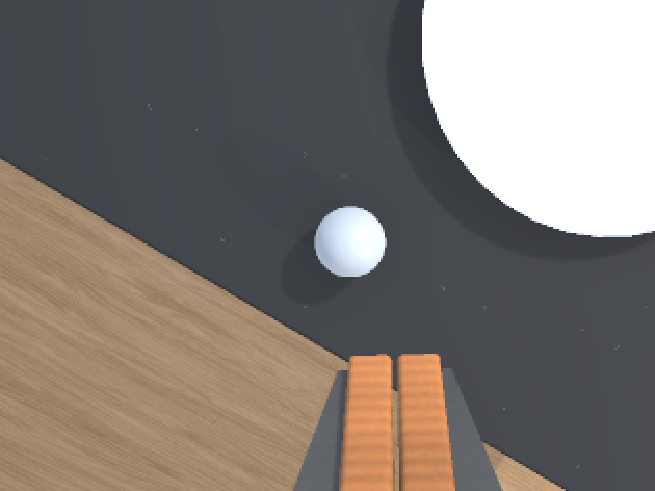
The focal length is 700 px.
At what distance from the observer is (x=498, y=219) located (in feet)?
1.36

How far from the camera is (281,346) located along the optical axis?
1.10 metres

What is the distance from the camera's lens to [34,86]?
0.41 m

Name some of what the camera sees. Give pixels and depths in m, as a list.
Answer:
- ball [350,242]: 0.378 m
- plate [612,34]: 0.398 m

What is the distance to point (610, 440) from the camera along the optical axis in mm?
429

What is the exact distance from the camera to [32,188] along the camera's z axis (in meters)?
1.08
